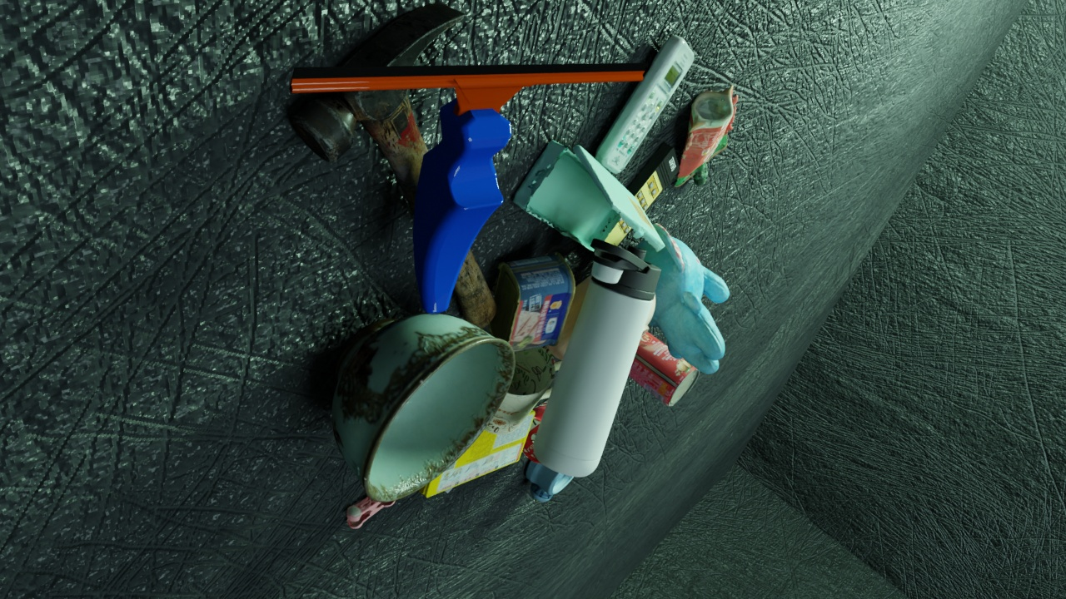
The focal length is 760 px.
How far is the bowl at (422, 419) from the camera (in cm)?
61.5
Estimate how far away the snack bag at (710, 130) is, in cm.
88.4
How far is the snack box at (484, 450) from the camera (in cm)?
87.0
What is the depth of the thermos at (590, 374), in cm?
73.9
